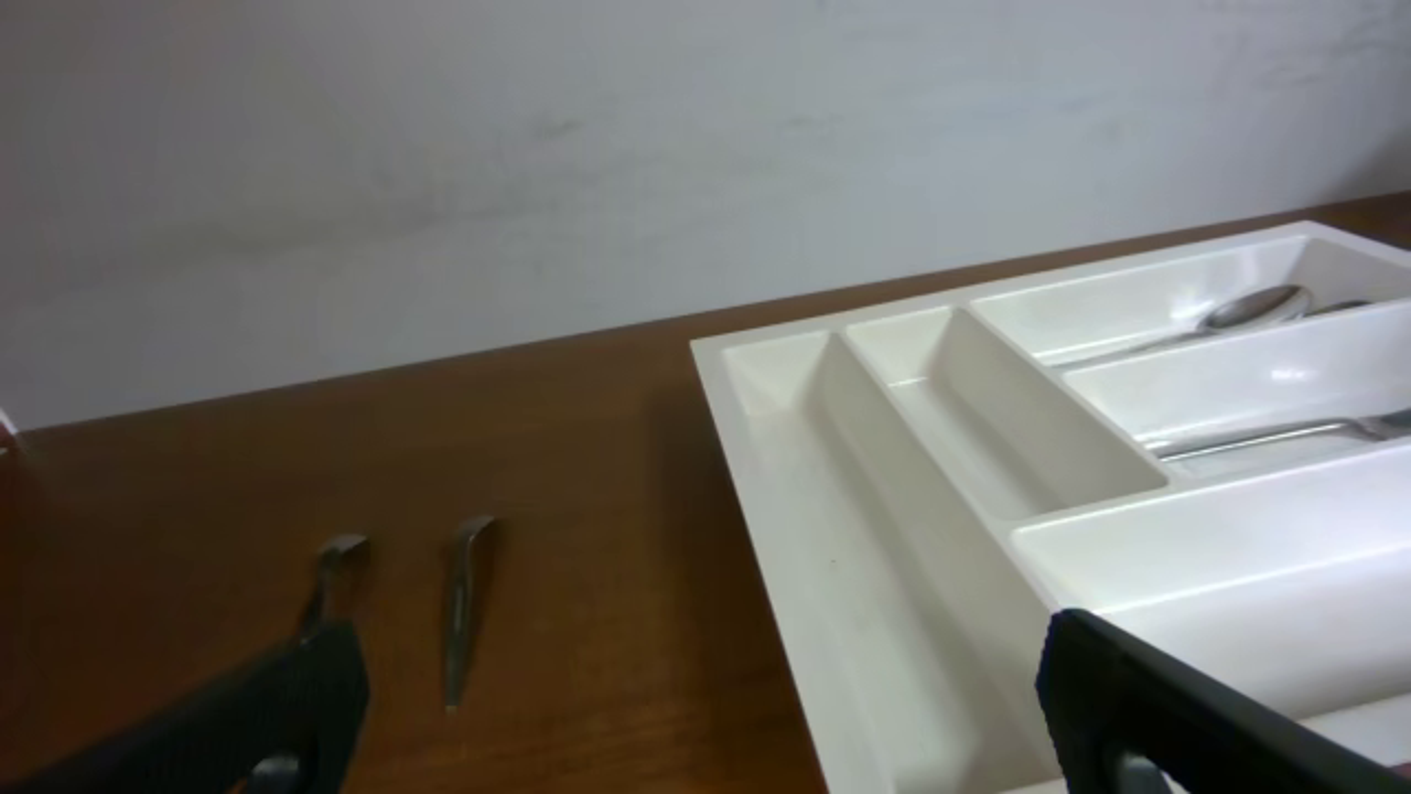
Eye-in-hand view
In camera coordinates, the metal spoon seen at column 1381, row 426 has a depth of 37 centimeters.
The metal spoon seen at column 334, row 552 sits 39 centimeters from the camera.
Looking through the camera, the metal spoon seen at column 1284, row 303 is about 46 centimeters away.
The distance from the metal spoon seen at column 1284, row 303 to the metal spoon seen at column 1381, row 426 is 12 centimeters.
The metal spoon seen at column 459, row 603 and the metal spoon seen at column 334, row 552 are 10 centimeters apart.
